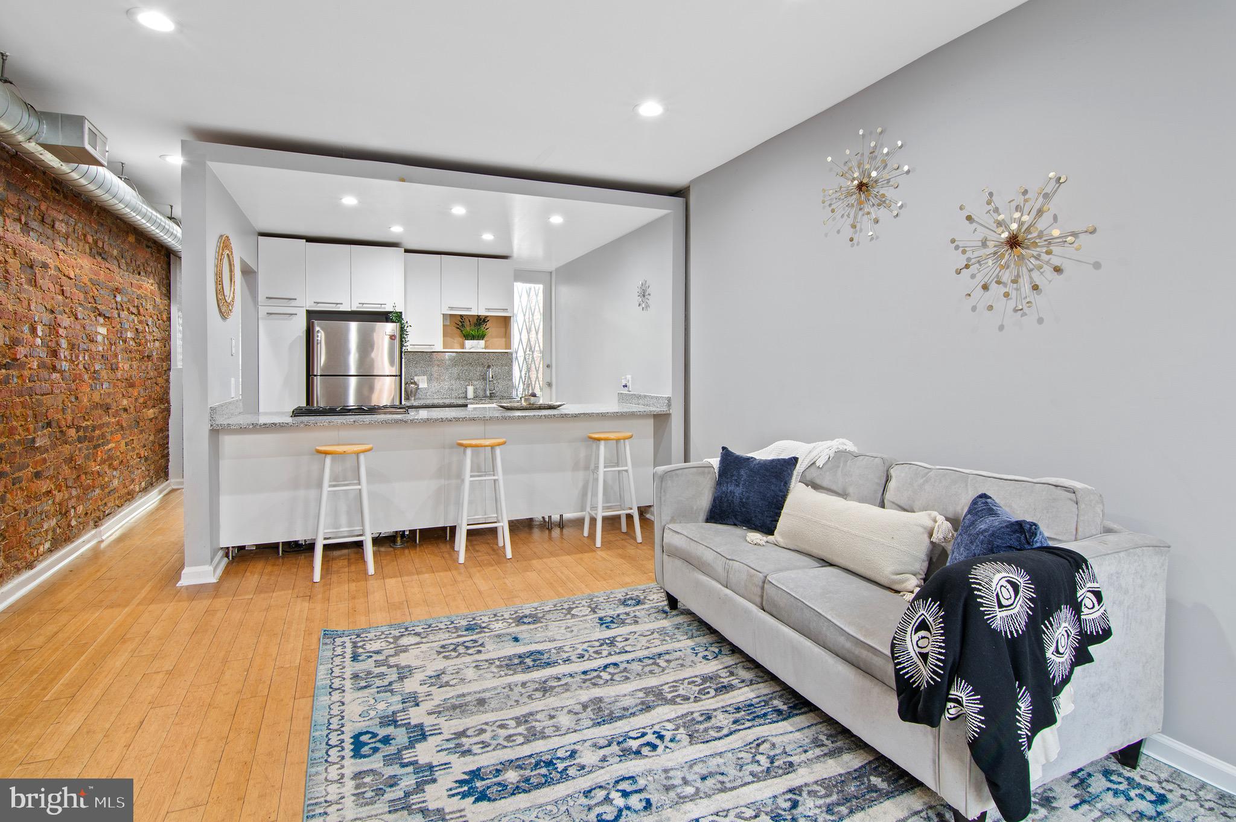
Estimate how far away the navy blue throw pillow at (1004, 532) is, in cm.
197.3
